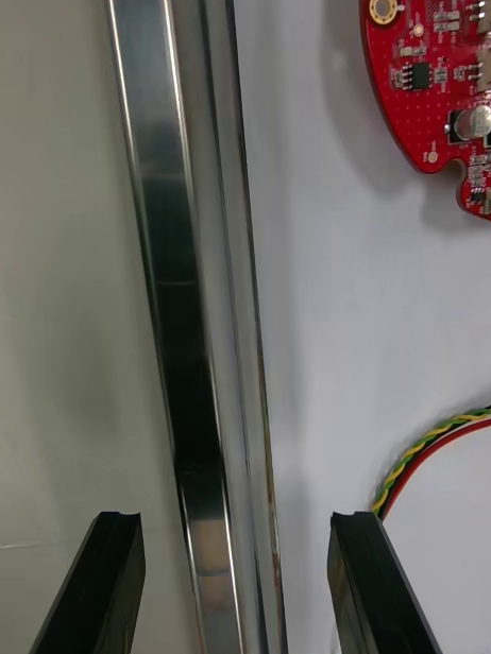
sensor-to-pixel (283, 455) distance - 12.5 centimetres
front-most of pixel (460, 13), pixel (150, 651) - Pixel (460, 13)
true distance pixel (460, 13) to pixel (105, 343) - 11.0 centimetres
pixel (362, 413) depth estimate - 12.4 centimetres
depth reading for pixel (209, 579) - 9.9 centimetres
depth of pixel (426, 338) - 11.8 centimetres
